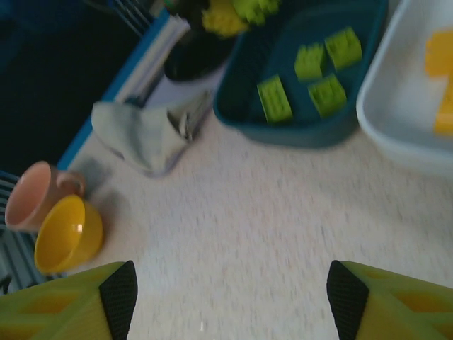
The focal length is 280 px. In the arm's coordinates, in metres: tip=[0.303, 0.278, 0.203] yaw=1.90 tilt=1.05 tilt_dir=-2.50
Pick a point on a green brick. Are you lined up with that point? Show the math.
Green brick: at (328, 95)
Going straight down, the gripper lands at: (337, 306)
Error right in the image ≈ 0.035 m, after correcting for the viewing angle (in raw pixels, the point is left of the landing spot)
Error up in the image ≈ 0.210 m
Image right, in the arm's axes = (cos(yaw), sin(yaw)) = (cos(1.90), sin(1.90)) = (-0.323, 0.946)
Image up, in the arm's axes = (-sin(yaw), cos(yaw)) = (-0.946, -0.323)
Move = error right * image right + error up * image up = 0.035 * (-0.323, 0.946) + 0.210 * (-0.946, -0.323) = (-0.210, -0.035) m
Target = tip + move = (0.303, 0.278) + (-0.210, -0.035) = (0.093, 0.243) m
Length of the move = sqrt((-0.210)^2 + (-0.035)^2) = 0.213 m
Lined up (within 0.02 m)? 0.213 >= 0.02, so no
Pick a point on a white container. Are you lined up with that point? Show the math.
White container: at (398, 99)
Going straight down, the gripper lands at: (337, 306)
Error right in the image ≈ 0.099 m
Error up in the image ≈ 0.187 m
Image right, in the arm's axes = (cos(yaw), sin(yaw)) = (cos(1.90), sin(1.90)) = (-0.323, 0.946)
Image up, in the arm's axes = (-sin(yaw), cos(yaw)) = (-0.946, -0.323)
Move = error right * image right + error up * image up = 0.099 * (-0.323, 0.946) + 0.187 * (-0.946, -0.323) = (-0.209, 0.033) m
Target = tip + move = (0.303, 0.278) + (-0.209, 0.033) = (0.094, 0.311) m
Length of the move = sqrt((-0.209)^2 + 0.033^2) = 0.212 m
Lined up (within 0.02 m)? 0.212 >= 0.02, so no
